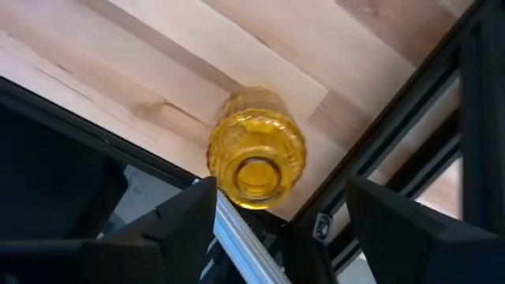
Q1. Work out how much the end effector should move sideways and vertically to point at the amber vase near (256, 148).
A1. Left by 1 centimeter and up by 1 centimeter.

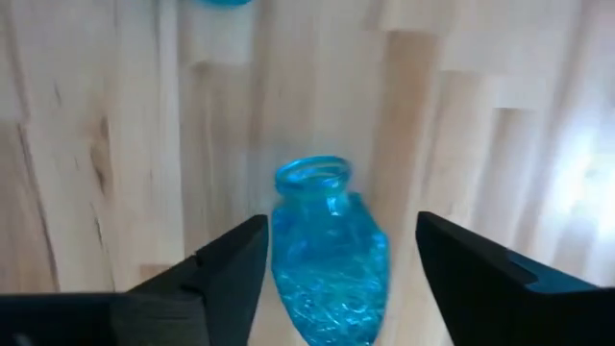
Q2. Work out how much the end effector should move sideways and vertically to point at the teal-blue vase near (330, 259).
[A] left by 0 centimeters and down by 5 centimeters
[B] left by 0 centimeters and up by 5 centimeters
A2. A

